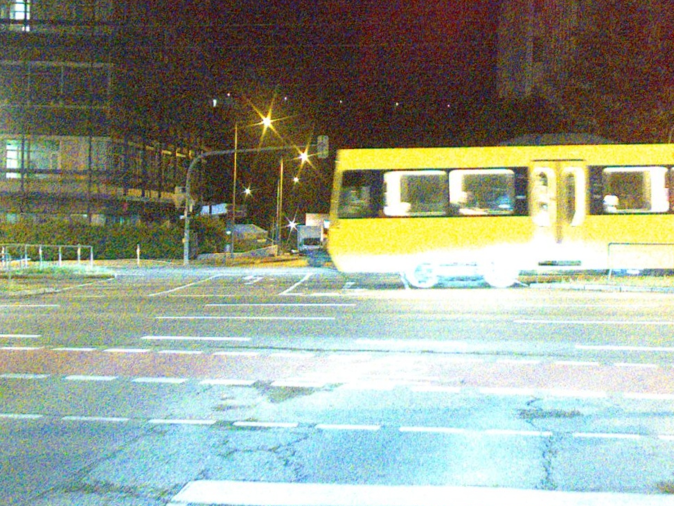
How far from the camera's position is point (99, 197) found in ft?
203

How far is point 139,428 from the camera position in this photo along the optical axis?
29.3 feet

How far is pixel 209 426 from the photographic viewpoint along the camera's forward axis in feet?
29.7

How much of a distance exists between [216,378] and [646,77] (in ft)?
149

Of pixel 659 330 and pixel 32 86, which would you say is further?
pixel 32 86

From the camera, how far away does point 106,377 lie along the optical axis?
12071 millimetres

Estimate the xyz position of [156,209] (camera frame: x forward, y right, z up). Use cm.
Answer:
(7268, -1135, 261)

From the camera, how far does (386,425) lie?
29.7 feet

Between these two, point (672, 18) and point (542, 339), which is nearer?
point (542, 339)

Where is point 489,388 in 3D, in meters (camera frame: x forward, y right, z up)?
(11.16, 1.53, -1.30)

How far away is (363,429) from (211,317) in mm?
11847

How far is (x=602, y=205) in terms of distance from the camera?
27.5 m

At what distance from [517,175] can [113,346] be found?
48.8ft

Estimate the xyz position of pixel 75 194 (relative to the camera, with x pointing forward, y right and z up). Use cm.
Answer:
(6296, -1415, 306)

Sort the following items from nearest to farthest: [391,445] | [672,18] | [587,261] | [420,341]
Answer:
[391,445], [420,341], [587,261], [672,18]

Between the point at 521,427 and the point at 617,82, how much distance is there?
47.5 m

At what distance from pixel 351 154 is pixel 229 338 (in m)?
12.9

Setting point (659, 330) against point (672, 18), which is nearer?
point (659, 330)

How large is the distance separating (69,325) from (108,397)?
8760 mm

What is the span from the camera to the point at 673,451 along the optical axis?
7987 millimetres

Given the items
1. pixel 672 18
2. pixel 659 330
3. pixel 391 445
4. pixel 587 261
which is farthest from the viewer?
pixel 672 18

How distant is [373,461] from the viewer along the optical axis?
767cm

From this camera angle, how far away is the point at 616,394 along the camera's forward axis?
10.9 m
